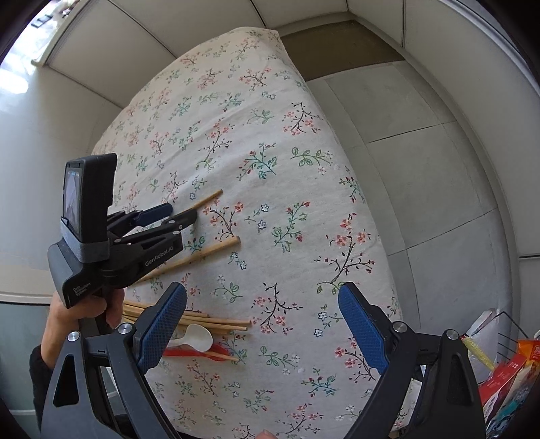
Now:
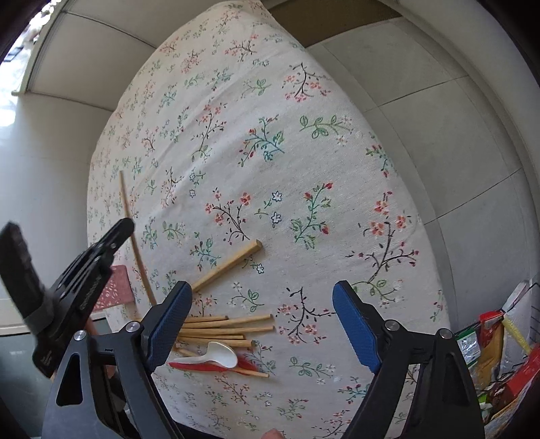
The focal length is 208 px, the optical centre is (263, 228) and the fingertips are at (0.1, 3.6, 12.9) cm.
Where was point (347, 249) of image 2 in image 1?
[316, 255]
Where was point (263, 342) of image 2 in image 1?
[237, 331]
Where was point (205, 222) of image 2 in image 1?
[201, 222]
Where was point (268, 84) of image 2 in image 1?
[271, 116]
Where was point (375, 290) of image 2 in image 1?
[336, 289]
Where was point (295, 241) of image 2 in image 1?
[274, 244]
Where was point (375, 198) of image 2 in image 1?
[342, 217]
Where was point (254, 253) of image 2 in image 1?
[239, 252]
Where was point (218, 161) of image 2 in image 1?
[219, 173]
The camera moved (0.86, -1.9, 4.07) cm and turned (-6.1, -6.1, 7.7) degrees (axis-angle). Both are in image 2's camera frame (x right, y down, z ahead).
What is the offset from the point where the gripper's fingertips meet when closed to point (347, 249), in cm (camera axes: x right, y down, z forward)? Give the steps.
Match in image 1: (316, 255)
Lens distortion: small
With the camera's turn undone = (316, 255) rotated by (6.1, 6.1, -7.7) degrees = (342, 224)
Parallax in y = 224 − 249 = -25 px
Pixels from centre = 224 − 228 = -4 px
Depth = (focal length × move down − pixels from centre × move ahead) / parallax = (208 × (-1.9) − (-4) × 4.07) / (-25) = (-395.2 − (-16.28)) / (-25) = -378.92 / (-25) = 15.2 cm
Right of the camera ≈ 6.5 cm
Down from the camera ≈ 1.7 cm
From the fingertips = (right, down, depth) − fingertips = (6.5, 1.7, 15.2) − (0.1, 3.6, 12.9) = (6.4, -1.9, 2.3) cm
Would closing now pinch that exact spot? no
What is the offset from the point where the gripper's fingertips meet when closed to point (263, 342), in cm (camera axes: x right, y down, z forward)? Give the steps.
Match in image 1: (237, 331)
Lens distortion: large, but it mostly cancels out here
With the camera's turn undone = (237, 331) rotated by (6.1, 6.1, -7.7) degrees = (272, 305)
Parallax in y = 305 − 342 = -37 px
Pixels from centre = 305 − 228 = 77 px
Depth = (focal length × move down − pixels from centre × move ahead) / parallax = (208 × (-1.9) − 77 × 4.07) / (-37) = (-395.2 − 313.39) / (-37) = -708.59 / (-37) = 19.2 cm
Right of the camera ≈ -0.1 cm
Down from the camera ≈ 12.0 cm
From the fingertips = (right, down, depth) − fingertips = (-0.1, 12.0, 19.2) − (0.1, 3.6, 12.9) = (-0.2, 8.4, 6.3) cm
Would closing now pinch that exact spot? no
